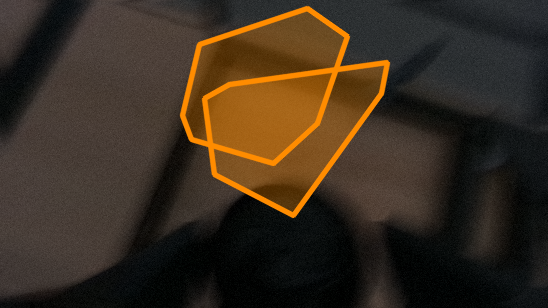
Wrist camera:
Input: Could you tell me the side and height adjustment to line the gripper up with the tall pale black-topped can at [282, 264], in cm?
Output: Jog 0.5 centimeters to the left and 0.6 centimeters down.
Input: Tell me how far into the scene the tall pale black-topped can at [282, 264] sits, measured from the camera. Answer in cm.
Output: Roughly 10.0 centimeters from the viewpoint.
